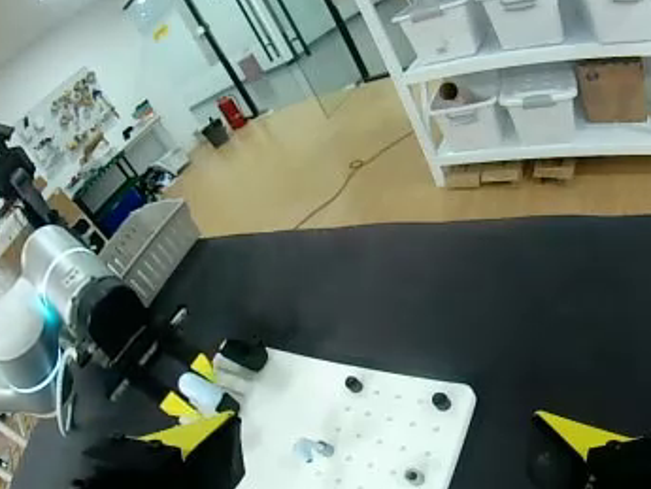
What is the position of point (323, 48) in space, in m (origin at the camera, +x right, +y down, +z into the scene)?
(-0.084, -1.822, 3.406)

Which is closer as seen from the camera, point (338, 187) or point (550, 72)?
point (550, 72)

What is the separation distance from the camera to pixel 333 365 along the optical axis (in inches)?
13.80

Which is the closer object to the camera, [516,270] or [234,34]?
[516,270]

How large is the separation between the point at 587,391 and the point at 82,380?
2.488ft

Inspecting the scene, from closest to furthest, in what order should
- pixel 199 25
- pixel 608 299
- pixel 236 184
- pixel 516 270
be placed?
1. pixel 608 299
2. pixel 516 270
3. pixel 236 184
4. pixel 199 25

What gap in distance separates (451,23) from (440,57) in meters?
0.158

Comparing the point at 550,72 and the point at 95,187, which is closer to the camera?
the point at 550,72

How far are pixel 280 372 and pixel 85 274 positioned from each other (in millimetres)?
244

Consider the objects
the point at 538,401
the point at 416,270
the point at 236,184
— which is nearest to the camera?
the point at 538,401

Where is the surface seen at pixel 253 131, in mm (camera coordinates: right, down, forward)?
(-765, -1165, 3984)

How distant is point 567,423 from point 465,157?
1694 mm

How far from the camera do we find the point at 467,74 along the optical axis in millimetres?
1433

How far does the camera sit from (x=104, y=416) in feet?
1.615

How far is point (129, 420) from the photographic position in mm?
457

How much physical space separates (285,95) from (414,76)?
2882mm

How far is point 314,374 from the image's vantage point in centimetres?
35.4

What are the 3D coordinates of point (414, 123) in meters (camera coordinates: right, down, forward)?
(0.362, -0.523, 1.629)

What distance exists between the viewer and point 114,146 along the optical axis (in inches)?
148.50

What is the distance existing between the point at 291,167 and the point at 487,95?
162.5 cm

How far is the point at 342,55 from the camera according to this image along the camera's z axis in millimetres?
3454

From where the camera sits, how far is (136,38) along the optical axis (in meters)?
3.887

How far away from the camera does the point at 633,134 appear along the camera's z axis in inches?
46.60
